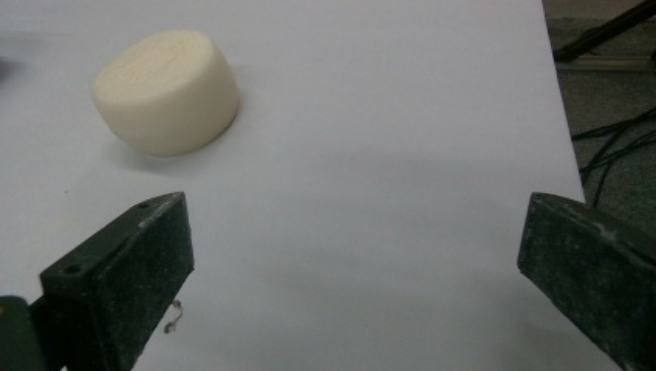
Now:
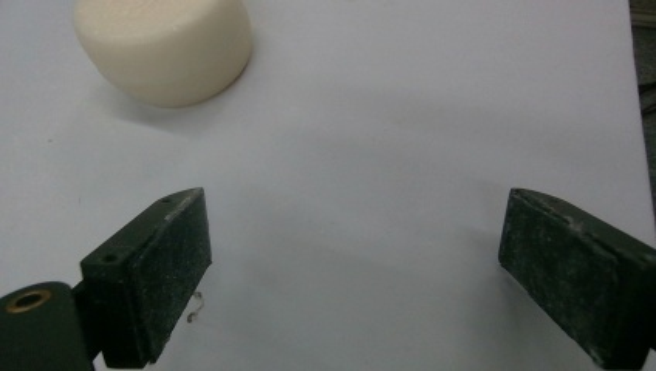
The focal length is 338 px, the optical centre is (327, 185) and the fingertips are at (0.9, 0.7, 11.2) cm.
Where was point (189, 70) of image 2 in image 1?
[184, 122]
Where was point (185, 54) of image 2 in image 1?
[180, 109]
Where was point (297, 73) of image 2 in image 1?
[278, 120]
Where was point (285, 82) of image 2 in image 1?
[267, 128]
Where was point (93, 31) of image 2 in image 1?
[107, 96]
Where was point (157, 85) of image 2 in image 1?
[157, 137]
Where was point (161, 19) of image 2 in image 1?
[161, 83]
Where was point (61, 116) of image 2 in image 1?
[76, 171]
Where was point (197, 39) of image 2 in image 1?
[190, 96]
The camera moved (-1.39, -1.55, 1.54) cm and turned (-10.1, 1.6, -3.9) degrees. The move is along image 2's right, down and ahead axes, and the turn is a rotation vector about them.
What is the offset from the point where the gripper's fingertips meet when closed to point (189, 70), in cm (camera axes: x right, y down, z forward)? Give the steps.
Same point in image 1: (184, 122)
Lens distortion: small
With the camera's turn undone = (184, 122) rotated by (10.1, -1.6, 3.9) degrees = (172, 46)
Parallax in y = 46 - 70 = -24 px
Pixels from centre = 46 - 185 = -139 px
Depth = (focal length * move down - pixels from centre * move ahead) / parallax = (338 * (-1.55) - (-139) * 1.54) / (-24) = (-523.9 - (-214.06)) / (-24) = -309.84 / (-24) = 12.9 cm
Right of the camera = (x - centre x) * depth / focal length = (189 - 327) * 12.9 / 338 = -5.3 cm
Down from the camera = (y - centre y) * depth / focal length = (70 - 185) * 12.9 / 338 = -4.4 cm
Offset = (right, down, depth) - fingertips = (-5.3, -4.4, 12.9) - (0.9, 0.7, 11.2) = (-6.2, -5.1, 1.7) cm
Is that point where the fingertips would close? no
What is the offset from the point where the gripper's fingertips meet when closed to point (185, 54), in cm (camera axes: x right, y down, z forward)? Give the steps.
Same point in image 1: (180, 109)
Lens distortion: small
With the camera's turn undone = (180, 109) rotated by (10.1, -1.6, 3.9) degrees = (167, 30)
Parallax in y = 30 - 54 = -24 px
Pixels from centre = 30 - 185 = -155 px
Depth = (focal length * move down - pixels from centre * move ahead) / parallax = (338 * (-1.55) - (-155) * 1.54) / (-24) = (-523.9 - (-238.7)) / (-24) = -285.2 / (-24) = 11.9 cm
Right of the camera = (x - centre x) * depth / focal length = (185 - 327) * 11.9 / 338 = -5.0 cm
Down from the camera = (y - centre y) * depth / focal length = (54 - 185) * 11.9 / 338 = -4.6 cm
Offset = (right, down, depth) - fingertips = (-5.0, -4.6, 11.9) - (0.9, 0.7, 11.2) = (-5.9, -5.3, 0.7) cm
Is that point where the fingertips would close? no
